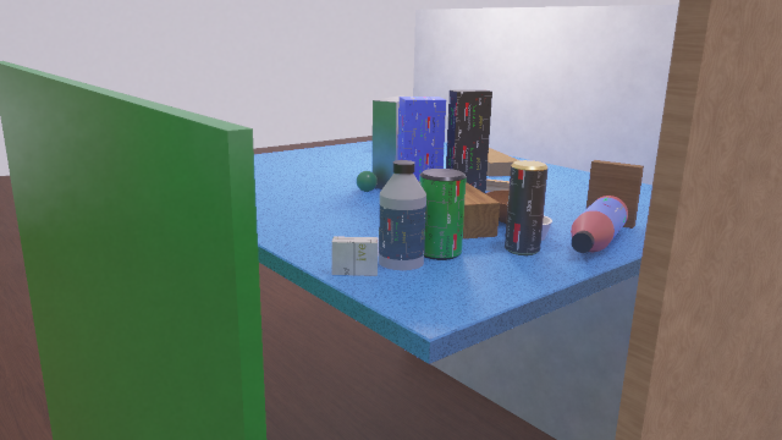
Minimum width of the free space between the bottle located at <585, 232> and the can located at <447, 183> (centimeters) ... 15 centimeters
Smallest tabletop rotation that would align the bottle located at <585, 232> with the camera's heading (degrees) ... 30°
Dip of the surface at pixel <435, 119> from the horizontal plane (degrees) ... 90°
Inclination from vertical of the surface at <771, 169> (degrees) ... 0°
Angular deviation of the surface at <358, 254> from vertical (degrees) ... 0°
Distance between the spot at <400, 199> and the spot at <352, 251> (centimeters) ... 9 centimeters
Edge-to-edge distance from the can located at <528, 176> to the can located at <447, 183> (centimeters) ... 7 centimeters
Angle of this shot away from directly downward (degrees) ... 73°
